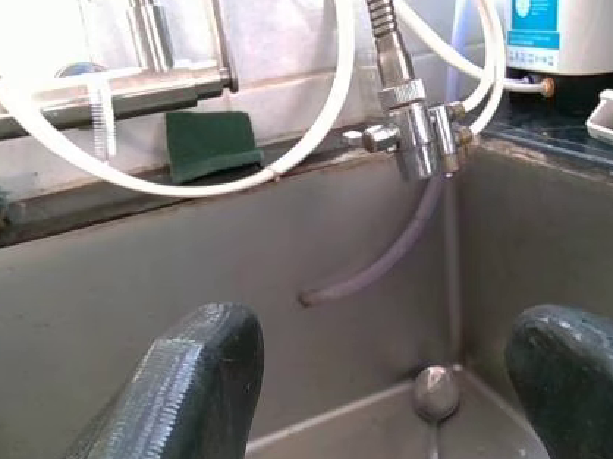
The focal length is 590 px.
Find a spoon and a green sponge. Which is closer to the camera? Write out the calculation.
Spoon: at (437, 390), depth ≈ 49.0 cm
Green sponge: at (208, 142), depth ≈ 42.1 cm
Depths: 42.1 < 49.0
Closer: green sponge
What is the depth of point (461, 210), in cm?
45.9
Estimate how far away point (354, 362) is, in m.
0.490
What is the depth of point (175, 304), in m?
0.409
